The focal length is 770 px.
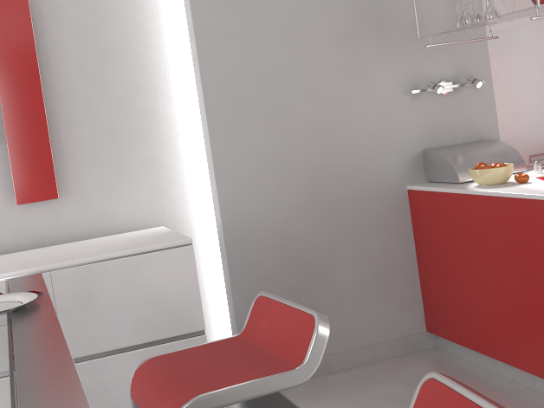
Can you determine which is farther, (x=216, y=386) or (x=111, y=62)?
(x=111, y=62)

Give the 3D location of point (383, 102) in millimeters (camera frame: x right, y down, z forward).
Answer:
(586, -536, 4068)

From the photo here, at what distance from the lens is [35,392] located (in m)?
1.09

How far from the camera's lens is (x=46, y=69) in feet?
12.0

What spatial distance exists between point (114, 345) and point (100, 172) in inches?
38.5

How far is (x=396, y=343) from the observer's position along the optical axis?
4148mm

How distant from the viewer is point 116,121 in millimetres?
3805

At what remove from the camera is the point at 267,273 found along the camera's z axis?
3901mm

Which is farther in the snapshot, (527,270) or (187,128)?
(187,128)

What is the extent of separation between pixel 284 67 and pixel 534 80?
4.92 feet

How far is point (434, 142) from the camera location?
13.7ft

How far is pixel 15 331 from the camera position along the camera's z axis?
58.1 inches

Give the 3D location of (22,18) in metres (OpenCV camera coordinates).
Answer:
(-1.19, -0.88, 3.56)

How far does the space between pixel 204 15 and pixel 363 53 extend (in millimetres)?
876

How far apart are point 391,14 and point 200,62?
1.09m

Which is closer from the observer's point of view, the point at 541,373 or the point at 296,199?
the point at 541,373

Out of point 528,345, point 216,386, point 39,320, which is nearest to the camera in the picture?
point 39,320

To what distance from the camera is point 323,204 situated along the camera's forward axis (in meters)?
3.98

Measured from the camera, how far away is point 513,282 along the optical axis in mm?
3429

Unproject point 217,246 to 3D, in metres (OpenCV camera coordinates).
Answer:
(-0.28, 0.22, 4.02)

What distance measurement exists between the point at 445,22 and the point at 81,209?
217cm

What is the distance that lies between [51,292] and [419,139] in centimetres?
211

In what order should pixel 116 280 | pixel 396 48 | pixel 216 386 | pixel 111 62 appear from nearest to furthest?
pixel 216 386, pixel 116 280, pixel 111 62, pixel 396 48
